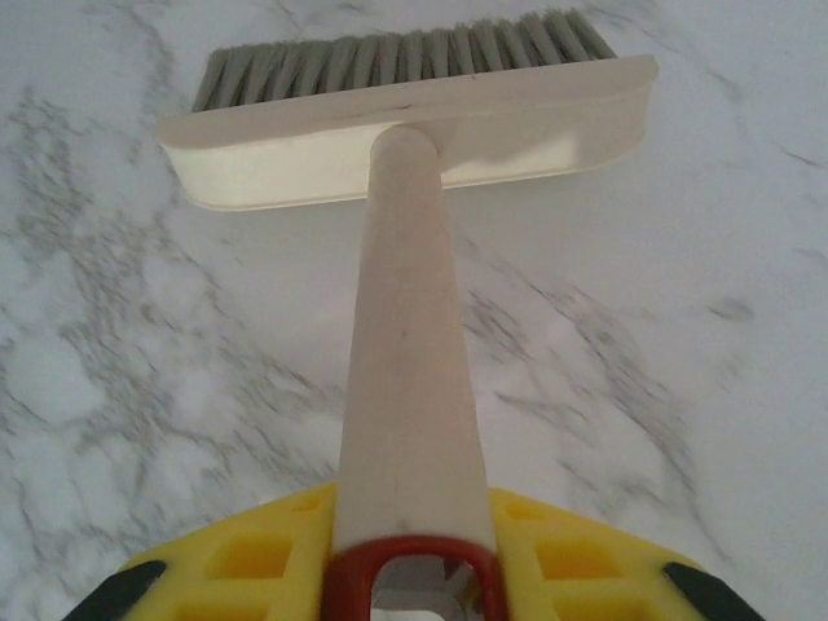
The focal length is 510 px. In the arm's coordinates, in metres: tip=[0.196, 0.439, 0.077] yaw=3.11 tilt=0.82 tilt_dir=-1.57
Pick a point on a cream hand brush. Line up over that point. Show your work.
Cream hand brush: at (409, 123)
Where the gripper would land: (417, 511)
Error right in the image: about -0.003 m
Error up in the image: about 0.104 m
Image right, in the arm's axes = (cos(yaw), sin(yaw)) = (cos(3.11), sin(3.11)) = (-1.000, 0.032)
Image up, in the arm's axes = (-sin(yaw), cos(yaw)) = (-0.032, -1.000)
Move = error right * image right + error up * image up = -0.003 * (-1.000, 0.032) + 0.104 * (-0.032, -1.000) = (0.000, -0.104) m
New position = tip + move = (0.196, 0.439) + (0.000, -0.104) = (0.196, 0.335) m
Distance to move = sqrt(0.000^2 + (-0.104)^2) = 0.104 m
Lined up already (within 0.02 m)? 0.104 >= 0.02, so no
